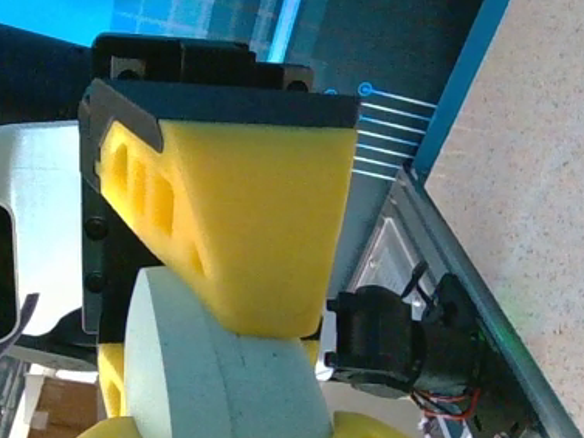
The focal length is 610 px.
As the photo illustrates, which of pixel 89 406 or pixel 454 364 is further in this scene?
pixel 89 406

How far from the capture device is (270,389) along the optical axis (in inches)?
3.31

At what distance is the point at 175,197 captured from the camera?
100mm

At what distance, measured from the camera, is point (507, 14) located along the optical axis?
0.650 m

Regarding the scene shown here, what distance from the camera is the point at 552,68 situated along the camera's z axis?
56.2 centimetres

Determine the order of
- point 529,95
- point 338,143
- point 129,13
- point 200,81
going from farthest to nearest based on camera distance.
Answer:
1. point 129,13
2. point 529,95
3. point 200,81
4. point 338,143

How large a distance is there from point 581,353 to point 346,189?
424mm

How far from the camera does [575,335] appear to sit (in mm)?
469

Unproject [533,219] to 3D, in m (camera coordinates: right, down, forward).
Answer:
(0.209, 0.000, 0.545)

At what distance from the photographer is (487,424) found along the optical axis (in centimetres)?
53.0

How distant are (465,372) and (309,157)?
0.491 metres

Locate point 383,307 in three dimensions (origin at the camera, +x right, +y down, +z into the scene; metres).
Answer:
(0.077, 0.076, 0.527)

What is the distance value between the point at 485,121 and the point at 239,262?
0.606m

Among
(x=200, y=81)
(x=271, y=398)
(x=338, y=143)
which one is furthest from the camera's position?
(x=200, y=81)

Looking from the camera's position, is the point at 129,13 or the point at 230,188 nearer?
the point at 230,188

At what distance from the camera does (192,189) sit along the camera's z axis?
3.77 inches

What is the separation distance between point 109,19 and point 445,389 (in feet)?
1.744

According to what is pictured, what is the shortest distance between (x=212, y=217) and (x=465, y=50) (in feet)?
2.329

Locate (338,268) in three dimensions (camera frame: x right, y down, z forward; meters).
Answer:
(0.067, 0.073, 0.907)

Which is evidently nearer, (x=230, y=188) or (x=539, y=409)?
(x=230, y=188)

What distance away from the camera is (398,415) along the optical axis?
2.372 feet

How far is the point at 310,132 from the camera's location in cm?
10.5

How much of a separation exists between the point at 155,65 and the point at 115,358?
75 mm
